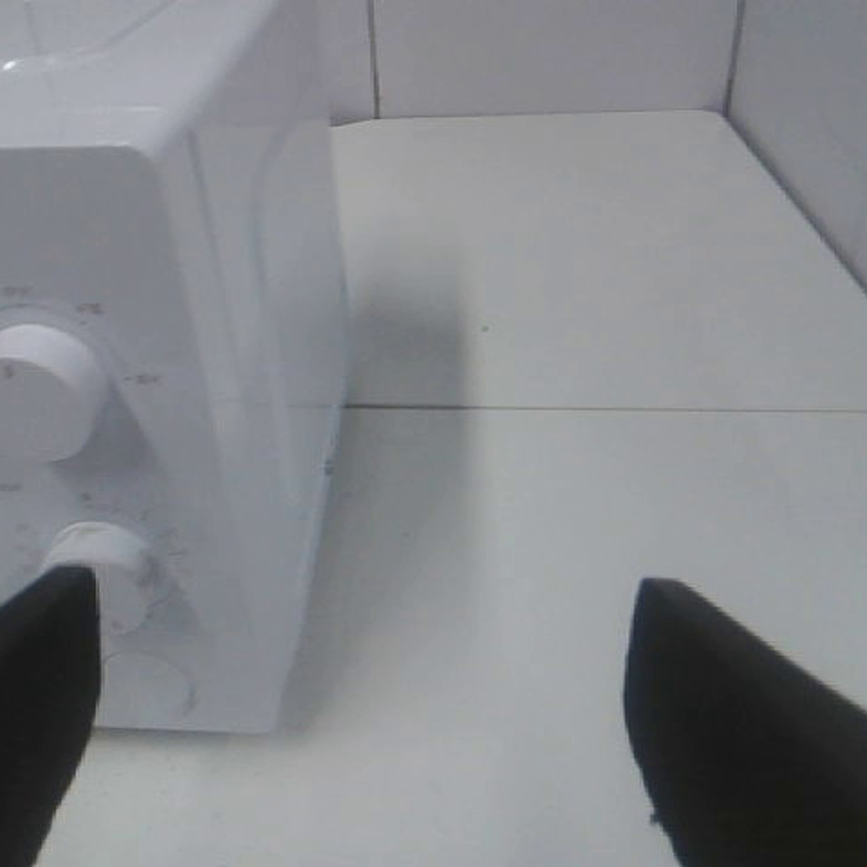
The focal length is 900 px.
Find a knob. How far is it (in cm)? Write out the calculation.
Location: (35, 389)
Edge pixels: (4, 454), (64, 332)
Span in pixels = √((64 - 4)² + (454 - 332)²) = 136 px
Actual span ≈ 3.9 cm
Distance from the camera = focal length × actual span / span in pixels = 900 × 3.9 / 136 = 25.8 cm
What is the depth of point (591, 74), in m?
0.89
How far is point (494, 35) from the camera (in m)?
0.88
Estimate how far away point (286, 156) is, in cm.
37.0
